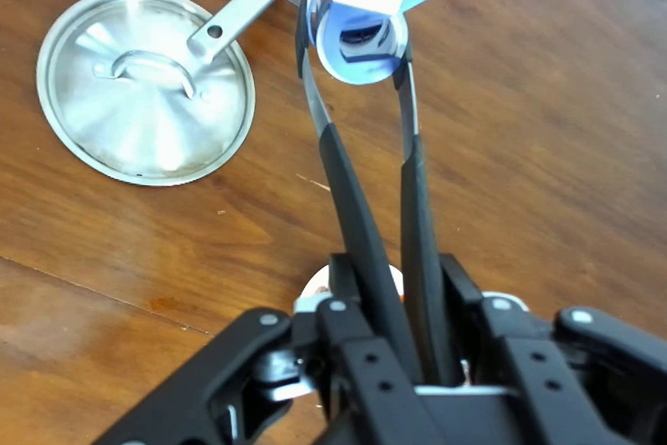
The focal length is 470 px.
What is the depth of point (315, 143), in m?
0.496
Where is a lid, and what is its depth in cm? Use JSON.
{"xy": [149, 120], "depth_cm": 44.1}
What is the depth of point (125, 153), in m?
0.431
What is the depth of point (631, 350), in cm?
10.6
